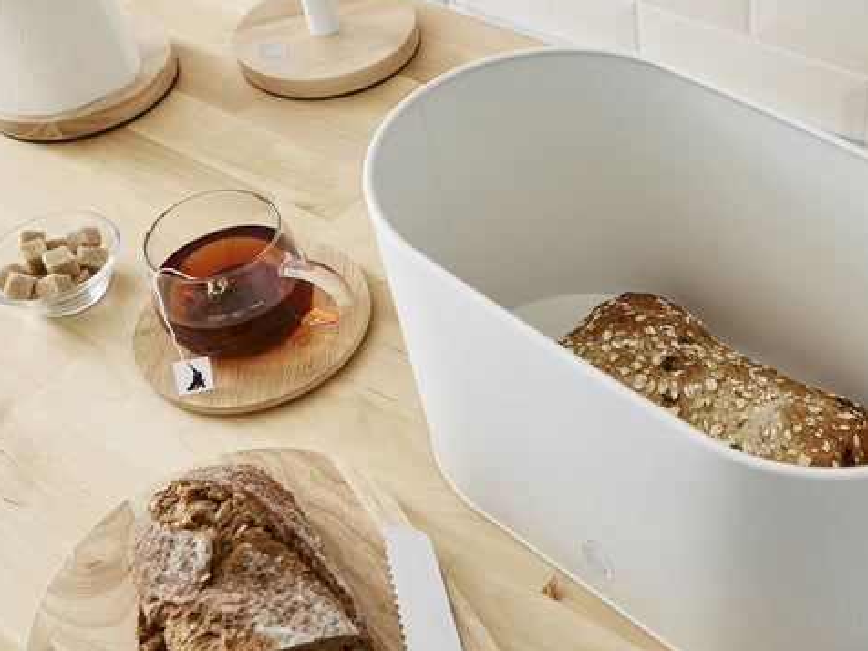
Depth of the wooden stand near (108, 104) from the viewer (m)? 1.097
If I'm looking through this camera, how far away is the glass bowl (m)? 1.013
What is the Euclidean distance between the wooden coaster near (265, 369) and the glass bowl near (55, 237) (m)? 0.168
